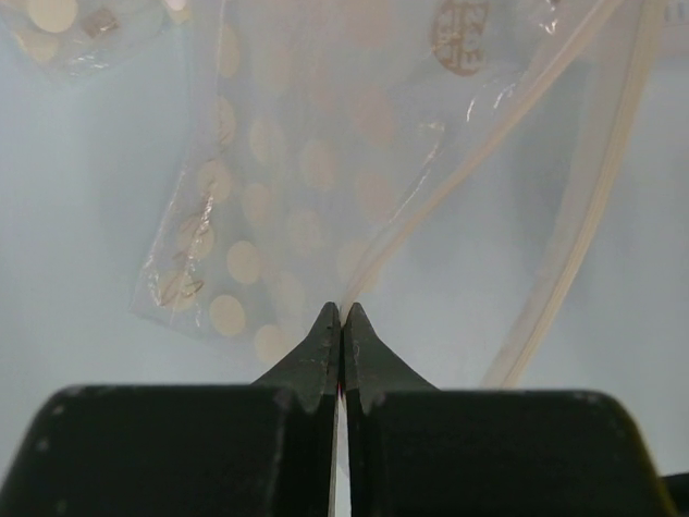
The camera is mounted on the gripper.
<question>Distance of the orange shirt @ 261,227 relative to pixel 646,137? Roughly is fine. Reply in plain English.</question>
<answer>I can't find the orange shirt in this picture.</answer>
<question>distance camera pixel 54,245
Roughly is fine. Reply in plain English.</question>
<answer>It's roughly 29 cm from the lens.</answer>
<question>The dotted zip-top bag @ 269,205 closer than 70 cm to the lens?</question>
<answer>yes</answer>
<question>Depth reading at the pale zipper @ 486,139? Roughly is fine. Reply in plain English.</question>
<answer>Maybe 29 cm.</answer>
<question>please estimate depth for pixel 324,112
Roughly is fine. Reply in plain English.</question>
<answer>Looks like 29 cm.</answer>
